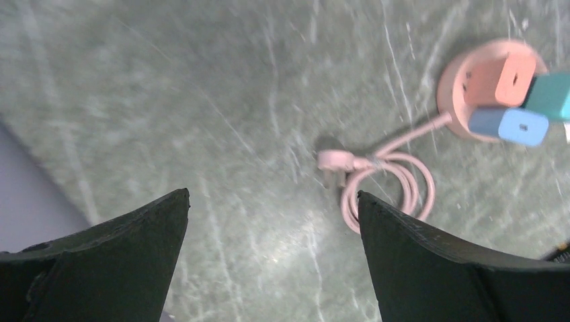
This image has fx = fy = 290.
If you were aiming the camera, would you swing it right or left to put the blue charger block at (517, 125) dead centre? right
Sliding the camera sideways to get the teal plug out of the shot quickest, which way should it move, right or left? left
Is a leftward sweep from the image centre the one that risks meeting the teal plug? no
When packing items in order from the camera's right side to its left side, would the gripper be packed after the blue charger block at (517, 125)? yes
